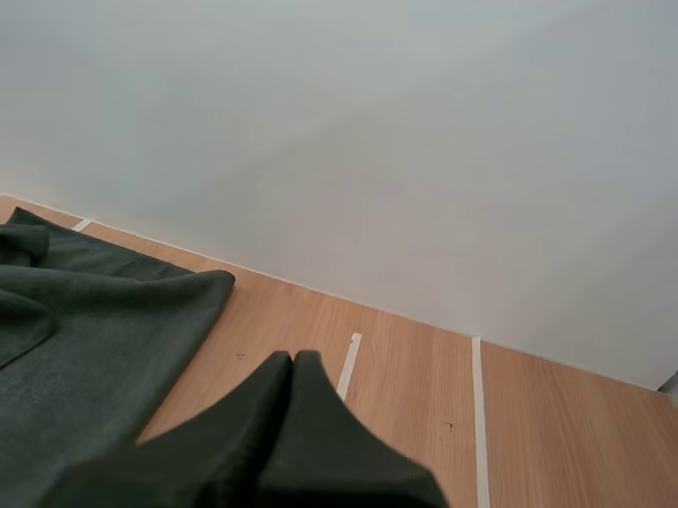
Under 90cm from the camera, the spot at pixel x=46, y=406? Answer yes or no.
yes
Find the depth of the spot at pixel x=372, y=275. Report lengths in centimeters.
56.2cm
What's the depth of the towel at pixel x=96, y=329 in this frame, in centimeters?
47.4cm
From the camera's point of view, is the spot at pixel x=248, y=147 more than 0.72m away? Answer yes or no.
no
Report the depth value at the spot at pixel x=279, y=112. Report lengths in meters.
0.454m
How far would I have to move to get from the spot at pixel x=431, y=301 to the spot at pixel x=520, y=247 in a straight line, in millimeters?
139mm
